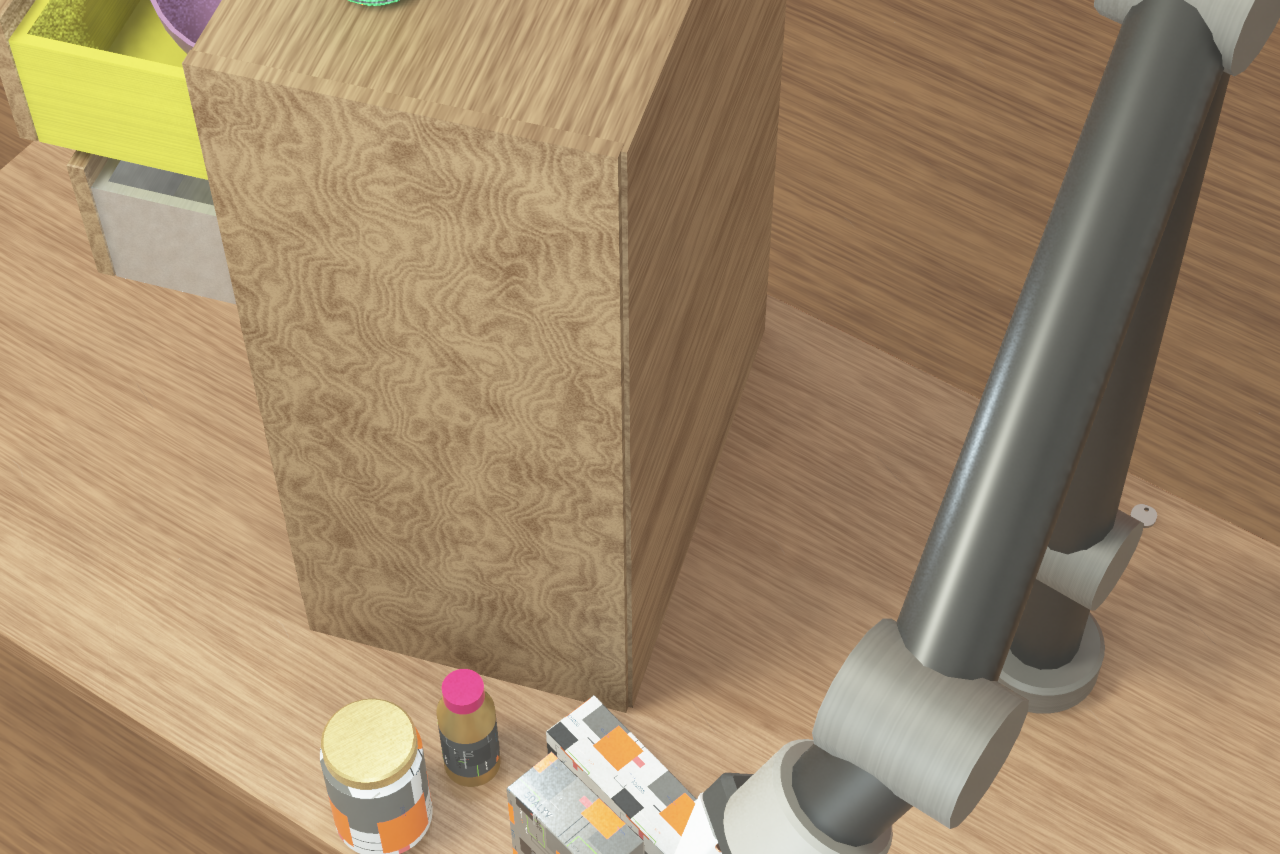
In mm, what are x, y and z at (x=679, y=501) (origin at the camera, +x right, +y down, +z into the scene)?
(30, 56, 1687)

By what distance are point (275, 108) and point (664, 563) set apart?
0.552m

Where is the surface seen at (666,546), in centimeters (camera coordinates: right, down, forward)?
(2.0, 9.0, 167.6)

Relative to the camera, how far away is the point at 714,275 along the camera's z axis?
5.253ft

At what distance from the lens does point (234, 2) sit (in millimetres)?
1295

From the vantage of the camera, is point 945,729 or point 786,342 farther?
point 786,342

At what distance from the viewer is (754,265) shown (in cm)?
178.0

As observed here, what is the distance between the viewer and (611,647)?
1627 mm

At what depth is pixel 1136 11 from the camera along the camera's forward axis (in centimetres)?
112.5

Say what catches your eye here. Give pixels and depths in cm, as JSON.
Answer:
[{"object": "bottle", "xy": [468, 729], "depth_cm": 159.6}]

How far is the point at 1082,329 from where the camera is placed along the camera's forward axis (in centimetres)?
108.7

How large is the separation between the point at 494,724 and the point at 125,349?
1.739ft

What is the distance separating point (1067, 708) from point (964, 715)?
2.197 feet

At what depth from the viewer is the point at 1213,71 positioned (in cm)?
111.5

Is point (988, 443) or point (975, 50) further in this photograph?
point (975, 50)

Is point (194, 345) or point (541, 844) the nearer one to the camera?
point (541, 844)

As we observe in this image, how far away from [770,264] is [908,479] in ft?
4.264

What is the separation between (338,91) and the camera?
1249 millimetres
